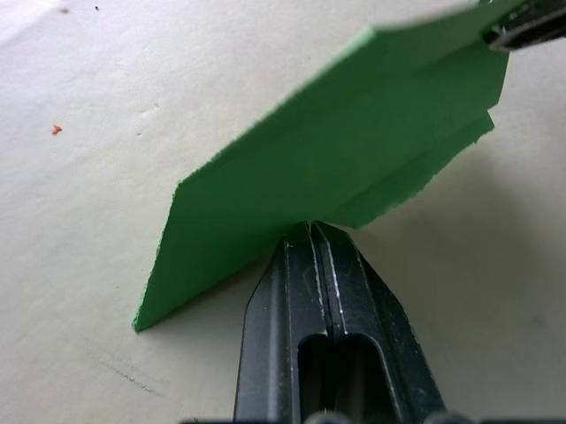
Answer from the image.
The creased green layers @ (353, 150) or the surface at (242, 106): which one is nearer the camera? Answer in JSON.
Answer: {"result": "creased green layers @ (353, 150)"}
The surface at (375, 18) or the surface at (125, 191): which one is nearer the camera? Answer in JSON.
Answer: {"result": "surface at (125, 191)"}
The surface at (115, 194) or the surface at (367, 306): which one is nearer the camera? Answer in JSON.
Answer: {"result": "surface at (367, 306)"}
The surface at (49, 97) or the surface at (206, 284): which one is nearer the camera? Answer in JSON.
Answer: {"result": "surface at (206, 284)"}
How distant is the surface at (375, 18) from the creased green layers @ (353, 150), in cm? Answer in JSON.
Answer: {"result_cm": 13.3}
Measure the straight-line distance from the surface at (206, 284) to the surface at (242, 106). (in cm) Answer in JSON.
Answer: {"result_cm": 7.7}
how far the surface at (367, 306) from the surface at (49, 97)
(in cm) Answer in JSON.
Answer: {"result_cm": 14.2}
